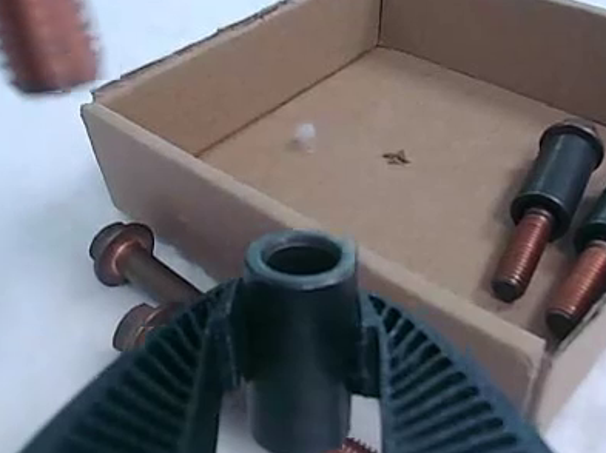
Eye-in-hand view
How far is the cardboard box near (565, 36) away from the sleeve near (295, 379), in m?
0.206 metres
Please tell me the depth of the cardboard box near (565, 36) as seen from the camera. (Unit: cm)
27.0 centimetres
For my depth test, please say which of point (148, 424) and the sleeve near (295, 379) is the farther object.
the sleeve near (295, 379)
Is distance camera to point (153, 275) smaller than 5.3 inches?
no
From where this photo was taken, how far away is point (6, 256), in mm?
250 millimetres
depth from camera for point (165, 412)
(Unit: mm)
100 millimetres
